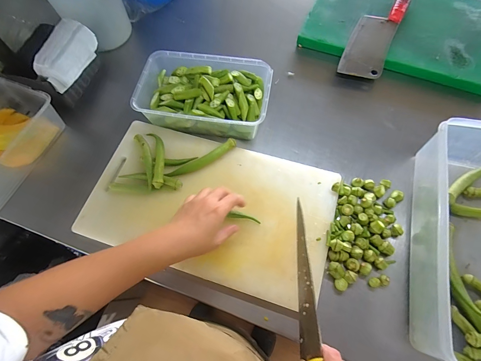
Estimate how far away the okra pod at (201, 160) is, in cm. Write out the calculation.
Edges: (167, 176), (234, 140)
True size ≈ 14.1 cm
Size in pixels = √((234 - 167)² + (176 - 140)²) = 76 px
Focal length ≈ 270 px
Depth = focal length · true size / size in pixels = 270 · 14.1 / 76 = 50.1 cm
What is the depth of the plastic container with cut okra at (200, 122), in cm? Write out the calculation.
Edges: (135, 86), (267, 104)
True size ≈ 27.0 cm
Size in pixels = √((267 - 135)² + (104 - 86)²) = 133 px
Depth = focal length · true size / size in pixels = 270 · 27.0 / 133 = 54.8 cm
